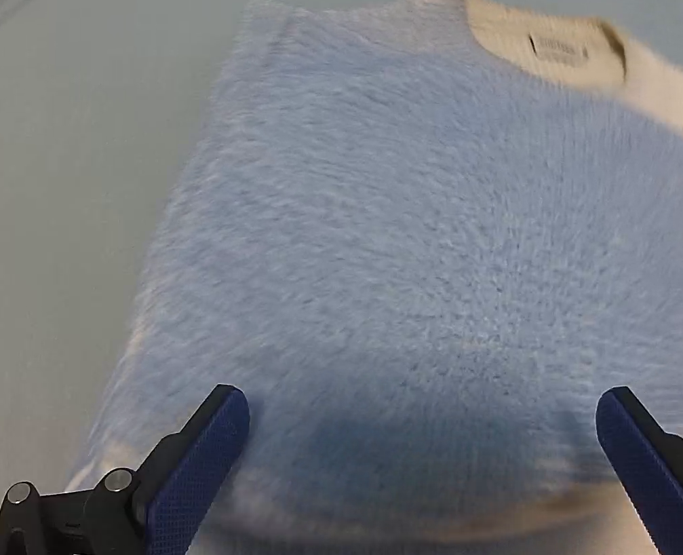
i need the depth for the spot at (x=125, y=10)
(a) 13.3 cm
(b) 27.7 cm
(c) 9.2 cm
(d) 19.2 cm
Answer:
b
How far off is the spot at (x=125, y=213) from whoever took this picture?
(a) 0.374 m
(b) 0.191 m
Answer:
b
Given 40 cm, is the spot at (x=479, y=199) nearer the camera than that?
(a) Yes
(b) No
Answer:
a
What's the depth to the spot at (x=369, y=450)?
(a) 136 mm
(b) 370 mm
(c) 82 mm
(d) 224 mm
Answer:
a
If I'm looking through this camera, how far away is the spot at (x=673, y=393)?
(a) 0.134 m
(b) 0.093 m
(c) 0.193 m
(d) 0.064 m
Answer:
a
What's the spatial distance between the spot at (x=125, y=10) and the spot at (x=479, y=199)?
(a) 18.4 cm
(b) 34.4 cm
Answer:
b
